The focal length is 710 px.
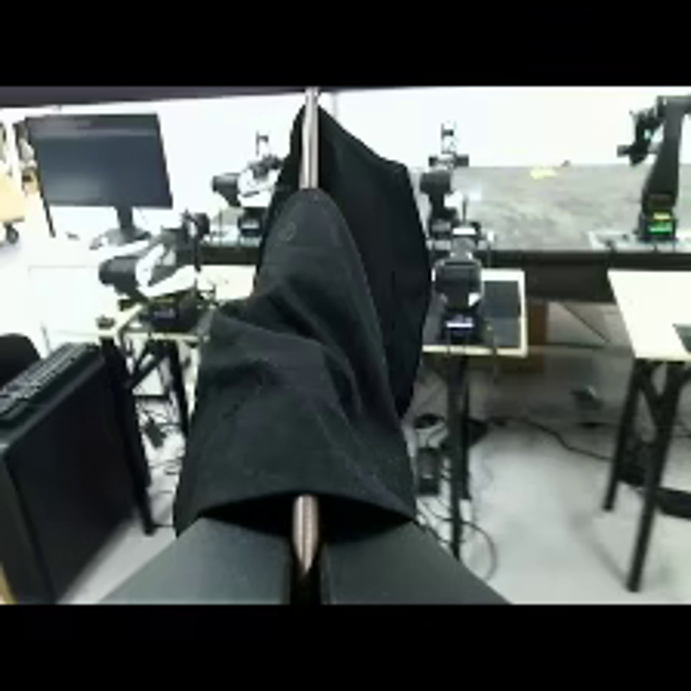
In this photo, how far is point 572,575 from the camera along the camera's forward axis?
7.543 feet

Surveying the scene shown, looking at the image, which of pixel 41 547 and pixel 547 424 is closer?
pixel 41 547

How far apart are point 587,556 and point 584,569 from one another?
0.068 meters

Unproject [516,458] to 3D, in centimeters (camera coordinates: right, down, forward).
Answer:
(90.6, 31.3, 295.1)

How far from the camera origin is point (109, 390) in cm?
241.9

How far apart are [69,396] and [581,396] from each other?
2.373 m

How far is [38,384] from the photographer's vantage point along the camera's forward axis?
2.175 m

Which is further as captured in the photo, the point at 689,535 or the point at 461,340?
the point at 689,535

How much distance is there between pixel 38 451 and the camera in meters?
2.094

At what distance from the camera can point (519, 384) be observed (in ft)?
11.741

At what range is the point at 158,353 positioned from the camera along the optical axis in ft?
8.181

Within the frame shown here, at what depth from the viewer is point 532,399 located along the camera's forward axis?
11.222 ft

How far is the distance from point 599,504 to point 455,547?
74.7cm

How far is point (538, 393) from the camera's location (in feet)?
11.378

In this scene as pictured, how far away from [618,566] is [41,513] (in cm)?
184.7

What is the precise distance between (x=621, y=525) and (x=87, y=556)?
1.863m

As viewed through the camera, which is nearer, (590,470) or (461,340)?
(461,340)

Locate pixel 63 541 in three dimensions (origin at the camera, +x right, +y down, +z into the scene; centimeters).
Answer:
(-75.8, 50.8, 226.7)

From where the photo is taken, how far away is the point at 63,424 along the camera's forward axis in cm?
219.4

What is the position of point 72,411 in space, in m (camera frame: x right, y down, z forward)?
(-0.716, 0.091, 2.227)

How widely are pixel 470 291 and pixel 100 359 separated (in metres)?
1.296
